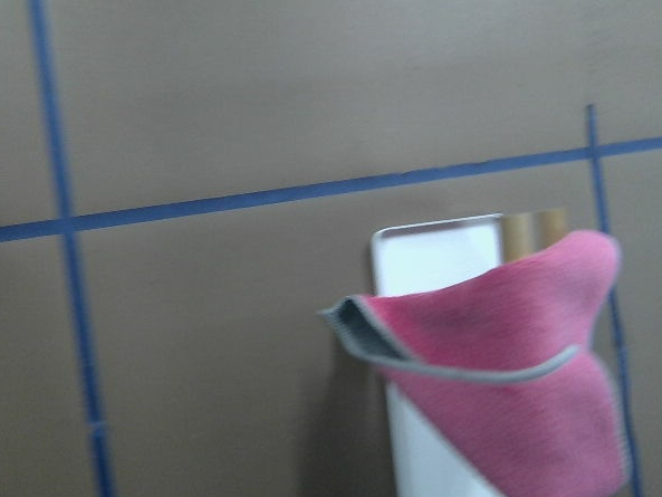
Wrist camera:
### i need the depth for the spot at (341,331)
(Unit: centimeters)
About 37.2 centimeters.

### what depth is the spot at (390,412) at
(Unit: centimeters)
About 38.4 centimeters.

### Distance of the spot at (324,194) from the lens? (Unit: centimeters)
About 37.8 centimeters.

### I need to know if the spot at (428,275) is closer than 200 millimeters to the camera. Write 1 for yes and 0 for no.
0

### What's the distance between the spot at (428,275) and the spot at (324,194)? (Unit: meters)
About 0.099 meters.

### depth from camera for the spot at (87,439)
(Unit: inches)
About 13.5 inches.

